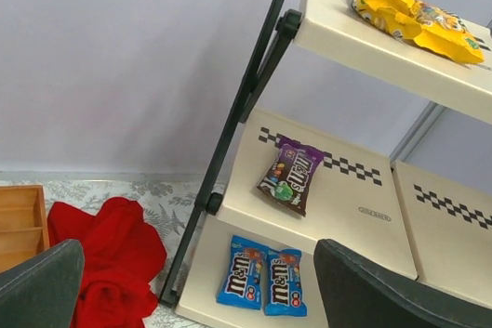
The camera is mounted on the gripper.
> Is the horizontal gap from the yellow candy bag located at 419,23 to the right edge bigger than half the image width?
no
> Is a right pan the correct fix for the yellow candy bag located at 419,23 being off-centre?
yes
